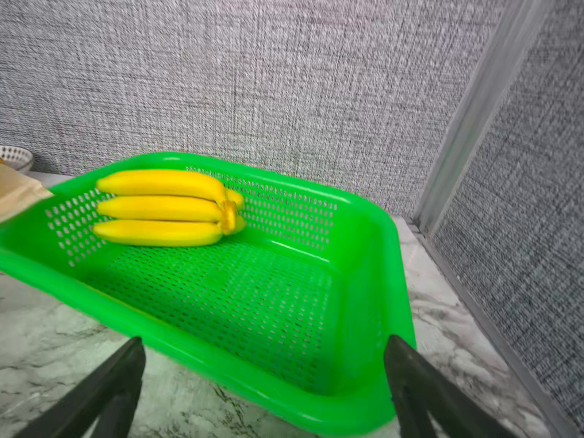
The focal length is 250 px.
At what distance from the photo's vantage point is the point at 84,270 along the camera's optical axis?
274 mm

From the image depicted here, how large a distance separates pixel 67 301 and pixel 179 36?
39.7cm

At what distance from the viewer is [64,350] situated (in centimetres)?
21.6

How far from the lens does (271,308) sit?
29.1 cm

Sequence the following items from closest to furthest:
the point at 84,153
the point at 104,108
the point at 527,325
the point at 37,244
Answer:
the point at 37,244
the point at 527,325
the point at 104,108
the point at 84,153

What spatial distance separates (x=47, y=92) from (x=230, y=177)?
42.1 cm

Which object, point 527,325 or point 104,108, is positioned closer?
point 527,325

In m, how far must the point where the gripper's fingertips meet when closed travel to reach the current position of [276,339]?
0.178

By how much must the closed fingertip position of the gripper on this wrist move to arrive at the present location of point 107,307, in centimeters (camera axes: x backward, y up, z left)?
(-5.8, -0.8, 11.5)

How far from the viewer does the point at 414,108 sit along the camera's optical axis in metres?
0.416

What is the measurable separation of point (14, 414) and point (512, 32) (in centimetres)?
67.6

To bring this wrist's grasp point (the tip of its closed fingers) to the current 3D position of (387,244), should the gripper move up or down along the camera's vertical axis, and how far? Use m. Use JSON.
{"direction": "up", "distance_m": 0.025}

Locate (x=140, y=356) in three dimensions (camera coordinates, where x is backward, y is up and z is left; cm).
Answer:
(-8.8, -4.8, 5.8)

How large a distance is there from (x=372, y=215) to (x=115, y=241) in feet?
1.062

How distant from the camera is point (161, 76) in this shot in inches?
15.76

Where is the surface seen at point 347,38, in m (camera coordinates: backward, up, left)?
(-0.374, 0.253, -0.081)

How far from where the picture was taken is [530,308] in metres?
0.365

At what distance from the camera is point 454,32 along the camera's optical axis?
37.0cm

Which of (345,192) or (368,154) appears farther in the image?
(368,154)

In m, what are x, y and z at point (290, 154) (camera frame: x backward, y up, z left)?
(-0.454, 0.111, 0.006)

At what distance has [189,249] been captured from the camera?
0.347 m

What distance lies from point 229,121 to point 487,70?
404 mm

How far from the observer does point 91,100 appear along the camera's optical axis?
0.419m

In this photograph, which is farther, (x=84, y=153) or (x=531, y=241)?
(x=84, y=153)

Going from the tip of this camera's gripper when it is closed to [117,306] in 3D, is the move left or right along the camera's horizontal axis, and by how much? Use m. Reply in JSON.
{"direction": "left", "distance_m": 0.109}

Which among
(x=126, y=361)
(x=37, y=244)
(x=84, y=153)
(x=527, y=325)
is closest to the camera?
(x=126, y=361)

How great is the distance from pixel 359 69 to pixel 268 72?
0.143 metres
